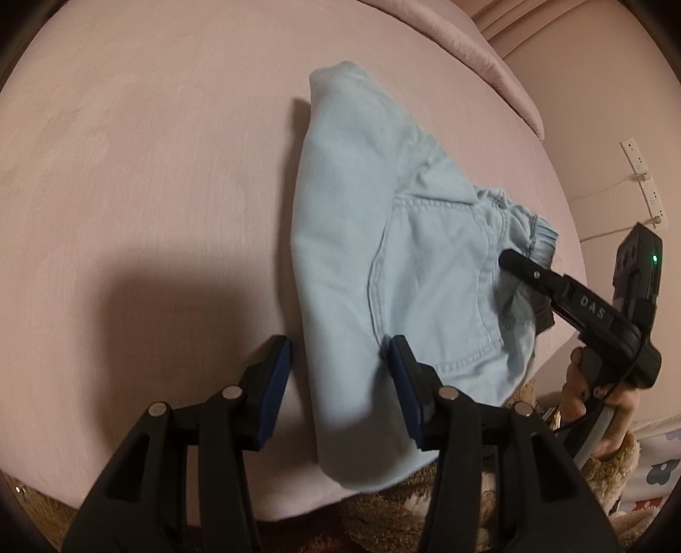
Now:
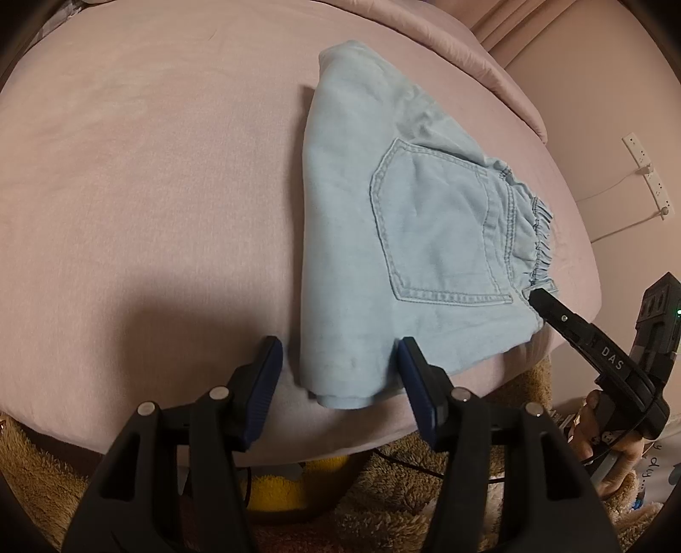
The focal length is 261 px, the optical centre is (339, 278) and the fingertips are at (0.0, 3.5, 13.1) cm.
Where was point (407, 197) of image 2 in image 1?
[407, 266]
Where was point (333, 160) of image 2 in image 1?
[327, 252]
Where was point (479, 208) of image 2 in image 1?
[478, 254]
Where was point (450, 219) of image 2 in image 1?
[452, 282]
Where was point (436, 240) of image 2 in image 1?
[438, 309]
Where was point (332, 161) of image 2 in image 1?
[326, 254]
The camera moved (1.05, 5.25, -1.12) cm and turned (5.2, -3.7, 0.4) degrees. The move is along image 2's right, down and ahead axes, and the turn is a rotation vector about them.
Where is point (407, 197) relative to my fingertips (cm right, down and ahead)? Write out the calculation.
Match in image 1: (407, 266)
Lens distortion: small
Corrected for the turn = (407, 266) rotated by (-5.2, 3.7, -0.4) degrees = (425, 289)
Shift in y = 289 − 197 = 92 px
Pixels from centre = 289 − 278 = 11 px
Depth = (focal length × move down − pixels from centre × move ahead) / shift = (261 × 5.25 − 11 × (-1.12)) / 92 = (1370.25 − (-12.32)) / 92 = 1382.57 / 92 = 15.0 cm
Right of the camera ≈ 4.2 cm
Down from the camera ≈ -4.9 cm
Offset = (right, down, depth) − fingertips = (4.2, -4.9, 15.0) − (0.0, 3.5, 13.1) = (4.2, -8.4, 1.9) cm
Is that point where the fingertips would close? no
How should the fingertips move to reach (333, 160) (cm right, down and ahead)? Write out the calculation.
Match in image 1: (327, 252)
Lens distortion: too large to triangulate
Estimated depth ≈ 12.0 cm
Right of the camera ≈ -0.3 cm
Down from the camera ≈ -5.9 cm
Offset = (right, down, depth) − fingertips = (-0.3, -5.9, 12.0) − (0.0, 3.5, 13.1) = (-0.3, -9.4, -1.1) cm
Is that point where the fingertips would close? no
